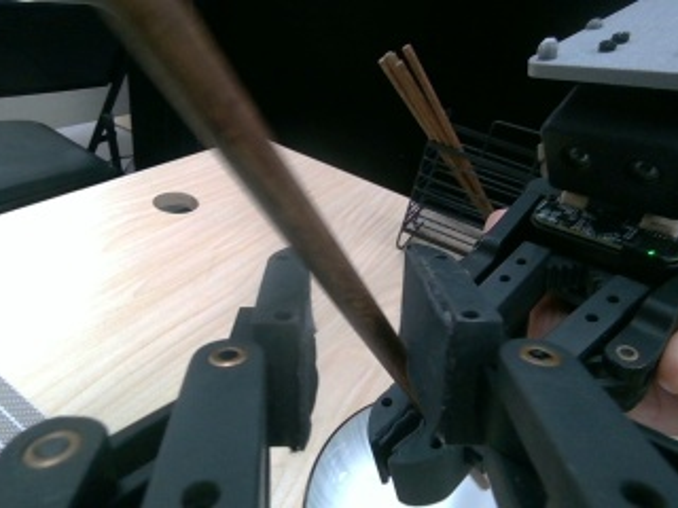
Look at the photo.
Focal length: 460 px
In this image, the depth of the surface at (320,79) is roughly one hundred twenty-six centimetres.
Of the surface at (520,45) and the surface at (43,473), the shallower in depth is the surface at (43,473).
Looking at the surface at (128,151) and the surface at (619,113), what sits nearer the lens is the surface at (619,113).
The estimated distance from the surface at (128,151) to the surface at (320,79) is ninety-four centimetres.
Out of the surface at (445,149) and the surface at (121,147), the one further from the camera is the surface at (121,147).
In the real scene, the surface at (121,147) and the surface at (619,113) are separated by one hundred ninety-four centimetres, point to point.
